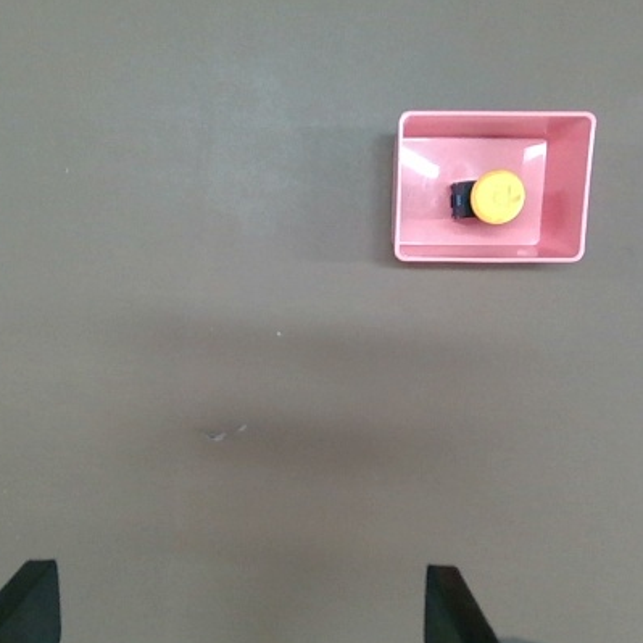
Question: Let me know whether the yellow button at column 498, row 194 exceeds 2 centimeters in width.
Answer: Yes

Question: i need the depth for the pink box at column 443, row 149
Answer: About 52.3 centimeters

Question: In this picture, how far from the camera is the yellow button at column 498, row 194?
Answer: About 45.7 centimeters

